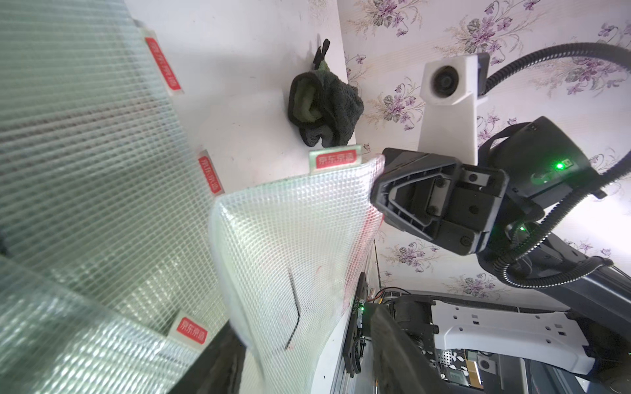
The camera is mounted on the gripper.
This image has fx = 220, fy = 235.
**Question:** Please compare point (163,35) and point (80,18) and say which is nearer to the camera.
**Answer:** That would be point (80,18).

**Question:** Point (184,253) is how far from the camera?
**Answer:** About 13 cm from the camera.

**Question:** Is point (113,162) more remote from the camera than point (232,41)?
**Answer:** No.

